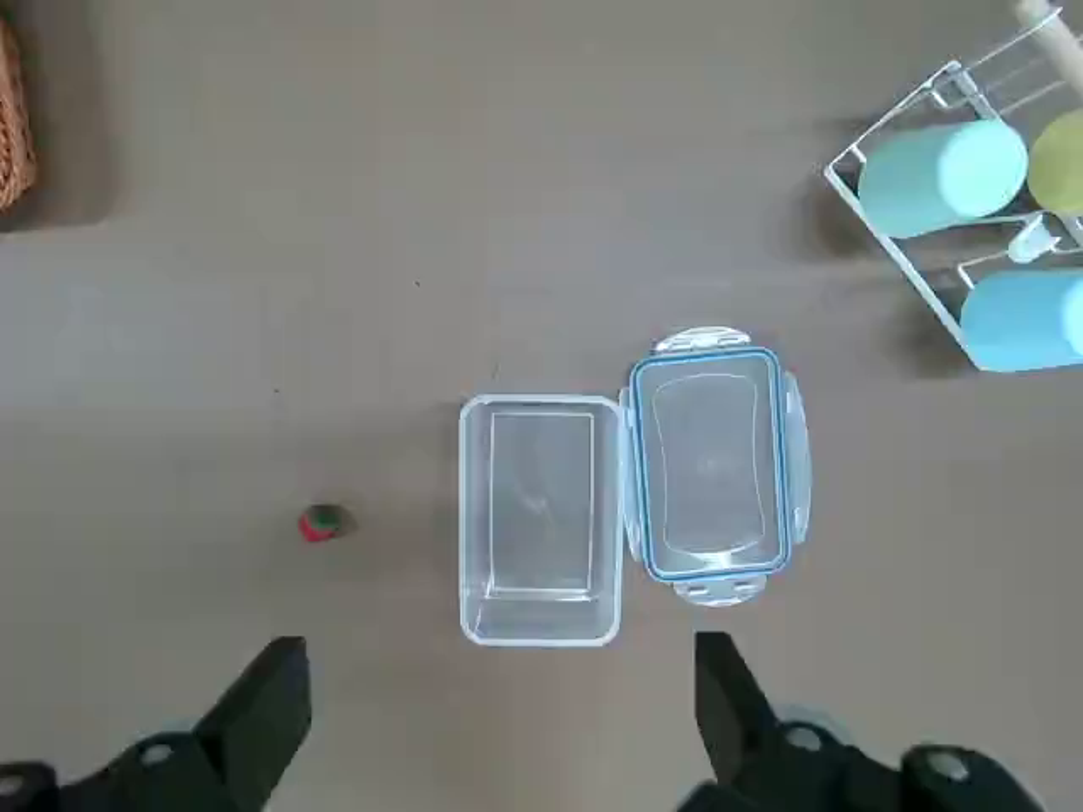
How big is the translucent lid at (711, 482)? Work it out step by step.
True size ≈ 19.6 cm
Edge pixels: (705, 352), (716, 575)
Size in the image = √((716 − 705)² + (575 − 352)²) = 223 px
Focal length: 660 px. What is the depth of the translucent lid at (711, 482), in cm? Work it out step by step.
Depth = focal length × true size / size in the image = 660 × 19.6 / 223 = 58.0 cm
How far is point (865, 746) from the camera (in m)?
0.594
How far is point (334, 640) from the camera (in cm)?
59.6
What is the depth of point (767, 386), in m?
0.569
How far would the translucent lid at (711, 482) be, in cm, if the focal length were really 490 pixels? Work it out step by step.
Depth = focal length × true size / size in the image = 490 × 19.6 / 223 = 43.1 cm
